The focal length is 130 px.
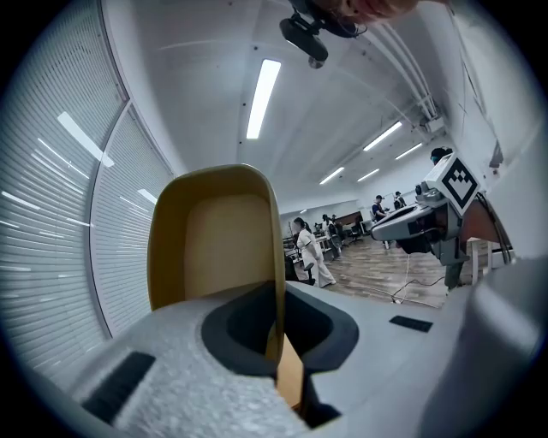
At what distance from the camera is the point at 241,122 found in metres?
2.404

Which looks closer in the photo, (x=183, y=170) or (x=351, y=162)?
(x=183, y=170)

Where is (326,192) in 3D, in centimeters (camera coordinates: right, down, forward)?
(250.4, -121.6, 576.9)

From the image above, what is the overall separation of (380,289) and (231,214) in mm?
2594

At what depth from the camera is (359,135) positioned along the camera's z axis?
339.6 centimetres

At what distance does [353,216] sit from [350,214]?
19.1cm

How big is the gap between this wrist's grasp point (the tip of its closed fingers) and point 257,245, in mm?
43

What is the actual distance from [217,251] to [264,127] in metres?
3.394

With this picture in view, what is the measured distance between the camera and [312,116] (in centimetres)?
260.7

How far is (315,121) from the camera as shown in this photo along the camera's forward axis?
2779 millimetres

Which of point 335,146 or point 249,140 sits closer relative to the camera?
point 249,140

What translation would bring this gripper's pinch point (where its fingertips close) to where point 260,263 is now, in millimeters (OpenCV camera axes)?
(-21, -6, 20)

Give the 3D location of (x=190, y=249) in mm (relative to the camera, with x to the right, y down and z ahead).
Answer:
(-101, 39, 139)

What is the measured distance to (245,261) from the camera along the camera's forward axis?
0.132 m

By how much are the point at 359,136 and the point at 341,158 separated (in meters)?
1.242

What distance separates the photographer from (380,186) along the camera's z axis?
5.226m

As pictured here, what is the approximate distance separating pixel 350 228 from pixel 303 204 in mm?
2727

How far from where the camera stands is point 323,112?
249.5cm

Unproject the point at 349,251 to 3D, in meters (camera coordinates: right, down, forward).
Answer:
(2.924, 1.317, 4.448)

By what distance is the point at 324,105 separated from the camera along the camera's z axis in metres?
2.296

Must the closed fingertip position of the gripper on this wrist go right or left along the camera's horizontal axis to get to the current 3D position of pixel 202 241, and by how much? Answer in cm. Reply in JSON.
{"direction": "left", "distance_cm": 9.2}

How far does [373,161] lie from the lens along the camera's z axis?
507.3 cm

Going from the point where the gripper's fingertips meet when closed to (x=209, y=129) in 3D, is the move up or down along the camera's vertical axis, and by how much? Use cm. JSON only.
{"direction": "up", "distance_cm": 195.0}

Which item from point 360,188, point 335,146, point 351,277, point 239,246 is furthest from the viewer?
point 360,188

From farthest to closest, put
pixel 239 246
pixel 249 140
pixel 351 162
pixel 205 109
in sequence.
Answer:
pixel 351 162 → pixel 249 140 → pixel 205 109 → pixel 239 246

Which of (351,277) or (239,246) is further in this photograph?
(351,277)

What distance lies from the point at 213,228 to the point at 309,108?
345.3 centimetres
